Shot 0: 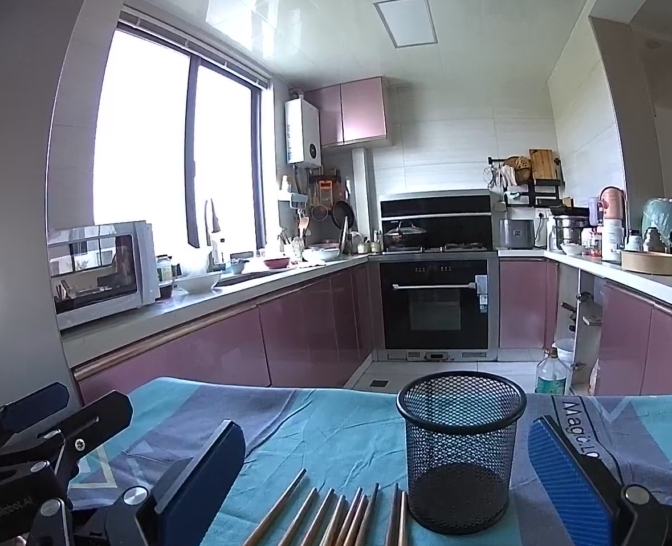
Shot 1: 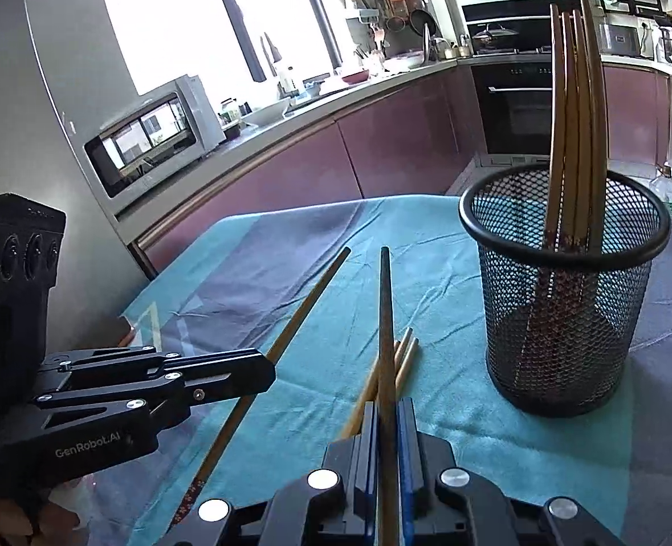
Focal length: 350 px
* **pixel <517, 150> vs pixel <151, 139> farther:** pixel <517, 150>
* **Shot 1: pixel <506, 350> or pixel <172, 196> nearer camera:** pixel <506, 350>
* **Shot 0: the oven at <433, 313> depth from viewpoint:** 238 cm
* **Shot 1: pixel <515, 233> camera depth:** 16 cm
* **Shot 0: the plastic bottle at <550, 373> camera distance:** 146 cm
